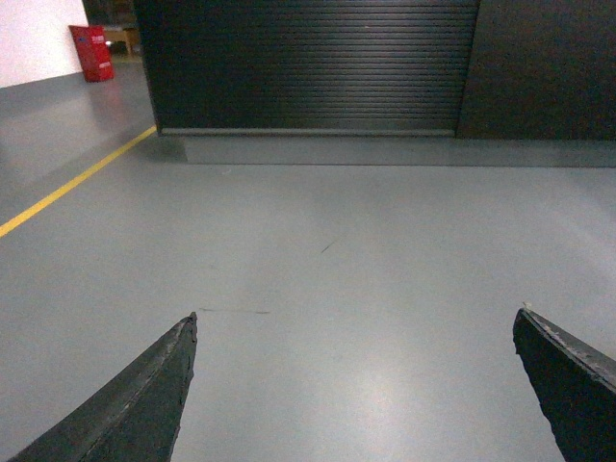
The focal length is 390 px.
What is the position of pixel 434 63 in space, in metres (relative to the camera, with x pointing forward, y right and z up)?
(1.574, 0.489, 0.719)

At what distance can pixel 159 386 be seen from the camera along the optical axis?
0.258 feet

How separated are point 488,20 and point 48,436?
1.81 meters

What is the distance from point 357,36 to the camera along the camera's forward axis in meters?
1.54

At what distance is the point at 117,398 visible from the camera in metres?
0.07

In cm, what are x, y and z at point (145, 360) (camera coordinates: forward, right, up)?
(8.1, -3.6, -2.6)

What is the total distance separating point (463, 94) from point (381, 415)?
1.38 metres

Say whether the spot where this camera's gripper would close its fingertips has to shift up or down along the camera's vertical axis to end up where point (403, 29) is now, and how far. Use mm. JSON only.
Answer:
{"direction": "up", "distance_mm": 854}

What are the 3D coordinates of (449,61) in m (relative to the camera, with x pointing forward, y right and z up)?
(1.572, 0.548, 0.726)

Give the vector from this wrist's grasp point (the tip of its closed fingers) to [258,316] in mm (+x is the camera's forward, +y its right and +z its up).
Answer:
(853, -148, -169)

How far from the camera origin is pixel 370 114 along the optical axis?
1.68 meters

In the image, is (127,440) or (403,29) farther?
(403,29)

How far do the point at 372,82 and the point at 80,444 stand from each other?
1.72 metres

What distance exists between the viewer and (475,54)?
1537 mm

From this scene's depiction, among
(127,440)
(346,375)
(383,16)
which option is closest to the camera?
(127,440)

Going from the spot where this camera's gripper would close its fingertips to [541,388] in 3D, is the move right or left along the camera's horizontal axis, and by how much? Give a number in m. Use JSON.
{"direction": "right", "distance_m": 0.043}

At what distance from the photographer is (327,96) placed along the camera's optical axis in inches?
65.01

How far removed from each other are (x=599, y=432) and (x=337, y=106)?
170.8cm

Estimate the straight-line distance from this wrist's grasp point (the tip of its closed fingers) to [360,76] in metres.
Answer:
1.67

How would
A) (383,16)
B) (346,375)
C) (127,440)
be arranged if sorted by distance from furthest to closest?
(383,16) > (346,375) > (127,440)

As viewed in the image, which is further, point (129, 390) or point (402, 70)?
point (402, 70)

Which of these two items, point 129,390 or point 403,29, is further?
point 403,29

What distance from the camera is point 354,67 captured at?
160.3cm

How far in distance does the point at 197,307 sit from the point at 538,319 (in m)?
0.98

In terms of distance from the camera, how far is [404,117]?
1.68 metres

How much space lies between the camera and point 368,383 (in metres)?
0.79

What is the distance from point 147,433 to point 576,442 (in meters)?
0.09
